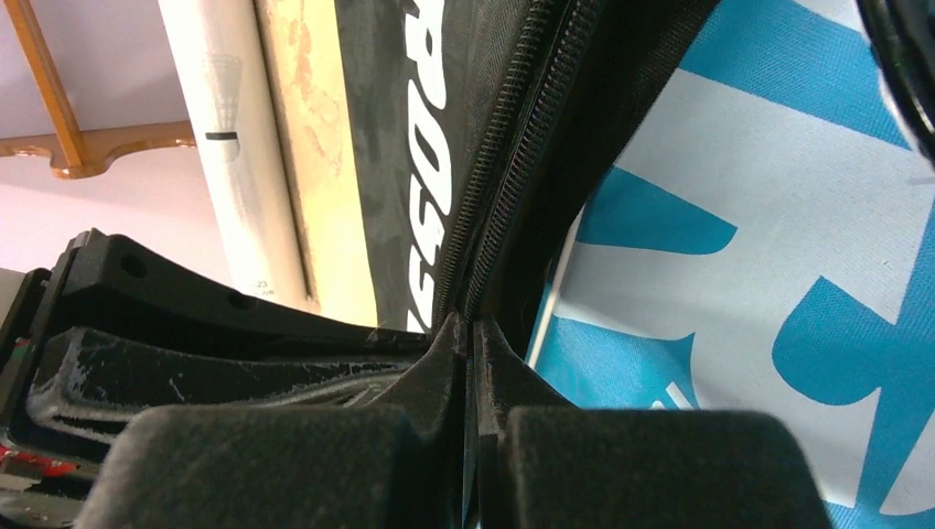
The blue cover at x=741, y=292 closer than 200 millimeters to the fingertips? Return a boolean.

True

